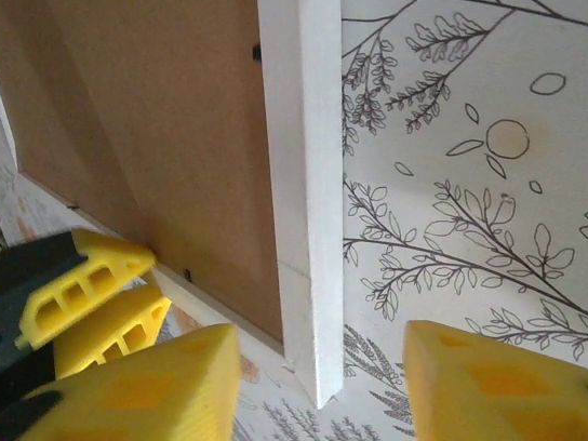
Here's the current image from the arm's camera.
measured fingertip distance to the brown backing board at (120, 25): 14 centimeters
